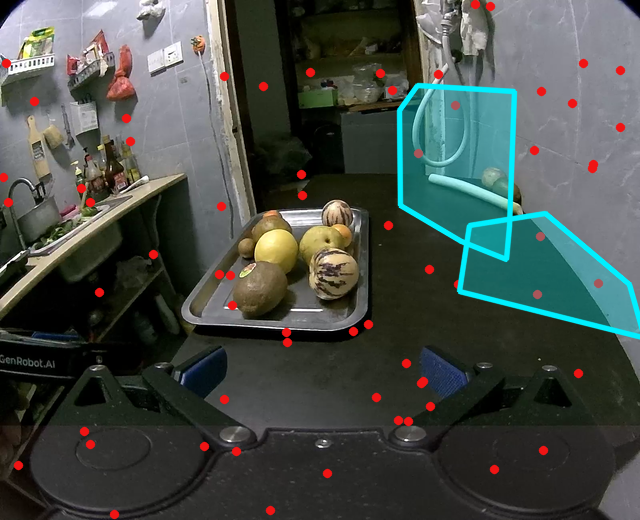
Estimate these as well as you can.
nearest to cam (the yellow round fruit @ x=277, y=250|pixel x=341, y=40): yellow round fruit @ x=277, y=250
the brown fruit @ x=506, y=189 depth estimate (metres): 0.515
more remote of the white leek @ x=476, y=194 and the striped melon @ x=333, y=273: white leek
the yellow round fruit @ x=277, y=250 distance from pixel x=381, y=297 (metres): 0.133
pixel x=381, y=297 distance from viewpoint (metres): 0.331
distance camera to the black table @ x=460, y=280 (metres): 0.341
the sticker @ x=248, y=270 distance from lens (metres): 0.312
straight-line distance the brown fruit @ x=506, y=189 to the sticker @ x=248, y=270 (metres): 0.527
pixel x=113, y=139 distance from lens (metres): 1.045
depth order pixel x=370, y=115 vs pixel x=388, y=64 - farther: pixel x=388, y=64
